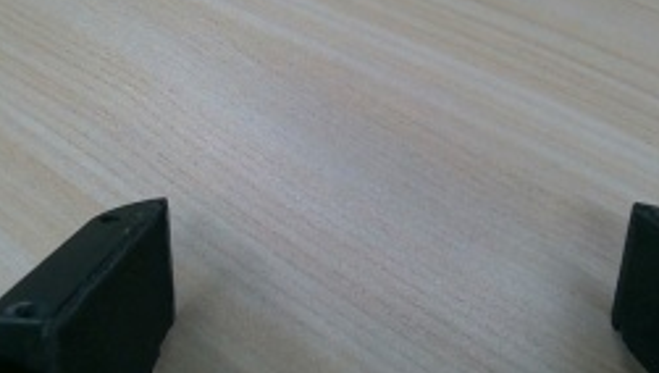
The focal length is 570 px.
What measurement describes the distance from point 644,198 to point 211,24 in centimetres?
10.4

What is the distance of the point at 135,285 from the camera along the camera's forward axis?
0.234 feet

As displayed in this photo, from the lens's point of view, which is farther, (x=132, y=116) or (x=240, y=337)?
(x=132, y=116)

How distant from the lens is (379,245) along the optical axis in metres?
0.111

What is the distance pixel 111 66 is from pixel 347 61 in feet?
0.179

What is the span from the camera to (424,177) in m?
0.118

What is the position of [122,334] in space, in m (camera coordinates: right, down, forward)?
(-0.025, 0.018, 0.068)

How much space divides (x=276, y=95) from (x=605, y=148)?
72 mm

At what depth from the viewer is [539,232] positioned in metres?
0.112

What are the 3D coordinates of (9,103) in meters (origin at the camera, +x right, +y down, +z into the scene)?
(-0.071, -0.018, 0.128)

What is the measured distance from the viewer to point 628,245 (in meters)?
0.085

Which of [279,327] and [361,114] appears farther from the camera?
[361,114]

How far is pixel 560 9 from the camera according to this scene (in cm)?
14.0

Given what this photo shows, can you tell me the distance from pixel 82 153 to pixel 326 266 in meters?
0.058

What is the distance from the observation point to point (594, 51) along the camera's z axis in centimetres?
13.3

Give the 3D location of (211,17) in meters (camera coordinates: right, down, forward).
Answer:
(-0.029, -0.041, 0.140)

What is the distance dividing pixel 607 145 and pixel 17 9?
143mm

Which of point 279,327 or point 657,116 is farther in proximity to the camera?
point 657,116

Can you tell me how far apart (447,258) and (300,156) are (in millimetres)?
37

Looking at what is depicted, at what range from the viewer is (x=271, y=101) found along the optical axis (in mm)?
127

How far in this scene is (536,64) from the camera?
13.2cm
